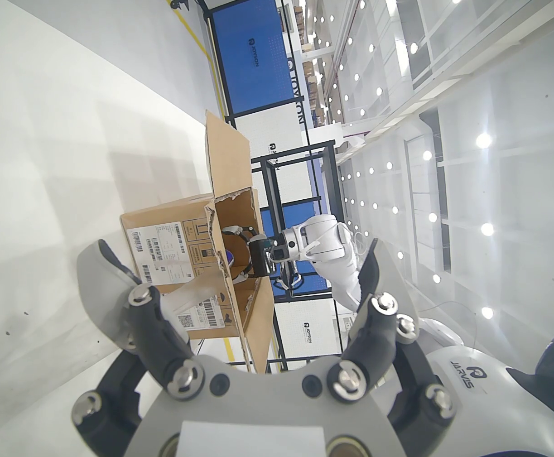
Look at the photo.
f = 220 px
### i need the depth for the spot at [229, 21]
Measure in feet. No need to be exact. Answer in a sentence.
Looking through the camera, the spot at [229, 21] is about 10 feet away.

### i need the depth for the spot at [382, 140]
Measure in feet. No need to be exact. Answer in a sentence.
Looking through the camera, the spot at [382, 140] is about 17 feet away.

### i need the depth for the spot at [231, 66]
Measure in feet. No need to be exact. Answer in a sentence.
Looking through the camera, the spot at [231, 66] is about 10 feet away.

